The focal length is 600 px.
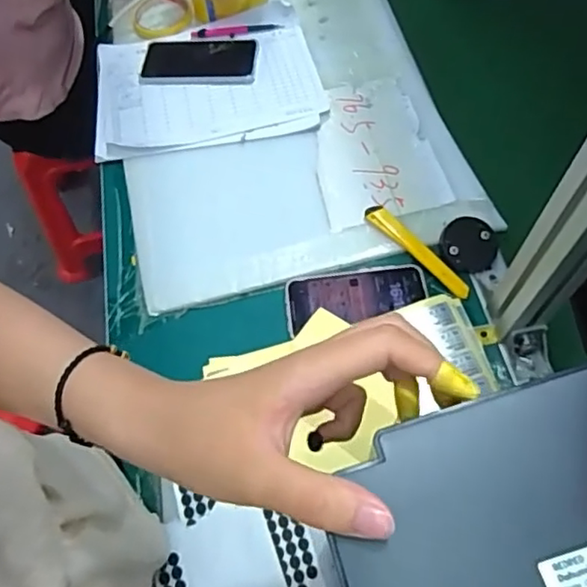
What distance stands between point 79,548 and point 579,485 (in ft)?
1.011

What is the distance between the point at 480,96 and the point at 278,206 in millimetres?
743

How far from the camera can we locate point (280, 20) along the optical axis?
80.6 cm

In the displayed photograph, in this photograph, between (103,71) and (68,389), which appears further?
(103,71)

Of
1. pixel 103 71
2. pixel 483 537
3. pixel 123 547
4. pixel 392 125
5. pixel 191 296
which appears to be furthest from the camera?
pixel 103 71

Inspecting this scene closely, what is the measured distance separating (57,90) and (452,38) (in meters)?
0.759

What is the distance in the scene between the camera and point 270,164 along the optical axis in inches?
28.88

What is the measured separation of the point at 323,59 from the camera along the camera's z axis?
809 mm

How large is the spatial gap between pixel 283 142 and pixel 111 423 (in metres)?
0.523

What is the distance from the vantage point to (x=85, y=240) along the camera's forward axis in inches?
52.86

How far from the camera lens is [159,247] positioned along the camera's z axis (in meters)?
0.702

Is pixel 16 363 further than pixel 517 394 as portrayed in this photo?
Yes

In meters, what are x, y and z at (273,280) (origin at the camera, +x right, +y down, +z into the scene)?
(-0.023, -0.018, 0.670)

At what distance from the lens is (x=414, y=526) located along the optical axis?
0.815 feet

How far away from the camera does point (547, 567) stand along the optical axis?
23.9 cm

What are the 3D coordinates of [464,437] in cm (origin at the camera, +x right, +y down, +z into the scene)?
(6.8, 5.5, 25.7)

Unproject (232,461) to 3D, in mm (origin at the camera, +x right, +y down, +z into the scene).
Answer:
(-26, 66, 257)

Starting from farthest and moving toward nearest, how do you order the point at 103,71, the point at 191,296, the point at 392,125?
the point at 103,71 → the point at 392,125 → the point at 191,296

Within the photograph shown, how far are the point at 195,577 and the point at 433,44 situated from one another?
1.022 meters

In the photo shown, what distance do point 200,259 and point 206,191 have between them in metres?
0.095

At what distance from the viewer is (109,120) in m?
0.769

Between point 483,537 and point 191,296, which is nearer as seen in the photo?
point 483,537

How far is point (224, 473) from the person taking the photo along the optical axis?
25.8 cm
